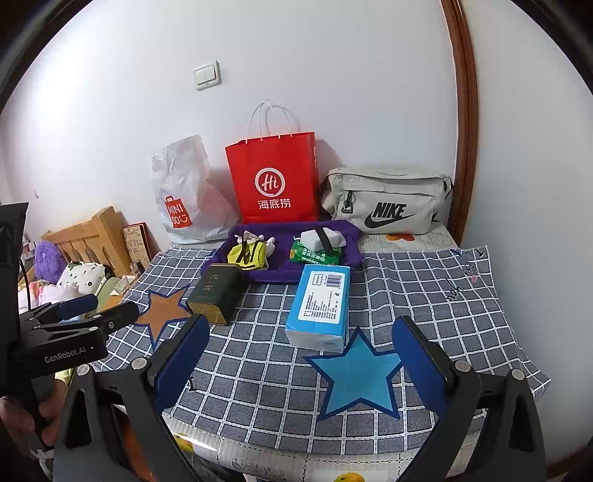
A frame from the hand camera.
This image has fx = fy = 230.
Prompt: Which of the beige Nike bag at (381, 200) or the blue box at (318, 317) would throw a shadow covering more area if both stood equally far from a single light?
Response: the beige Nike bag

Prompt: Would a photo of the blue box at (318, 317) taken from the same distance as one of the beige Nike bag at (381, 200) show it smaller?
Response: yes

